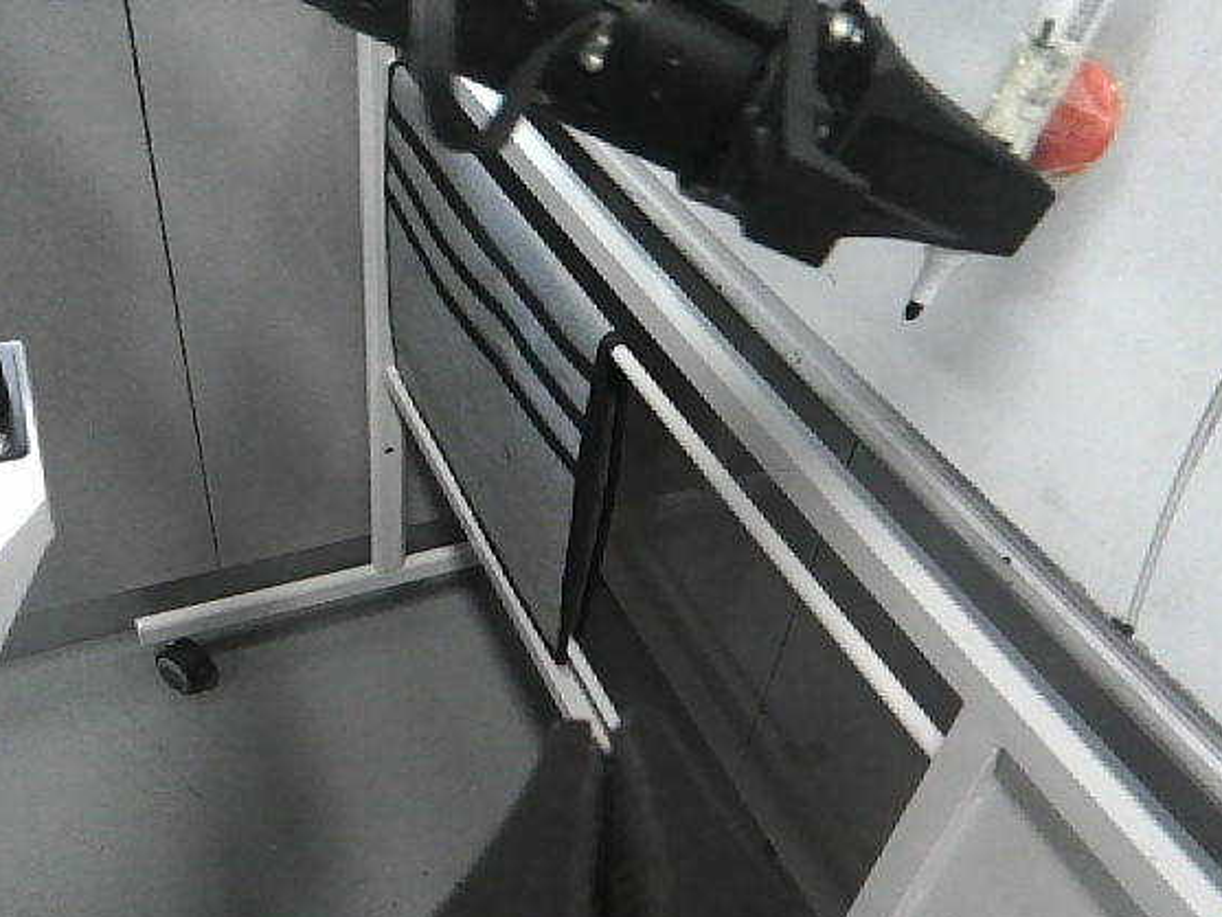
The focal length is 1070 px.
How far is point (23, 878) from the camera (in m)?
1.052
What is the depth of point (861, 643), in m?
0.461
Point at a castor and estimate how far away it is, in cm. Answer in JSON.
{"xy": [183, 665], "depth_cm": 121.2}
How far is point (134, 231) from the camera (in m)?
0.921
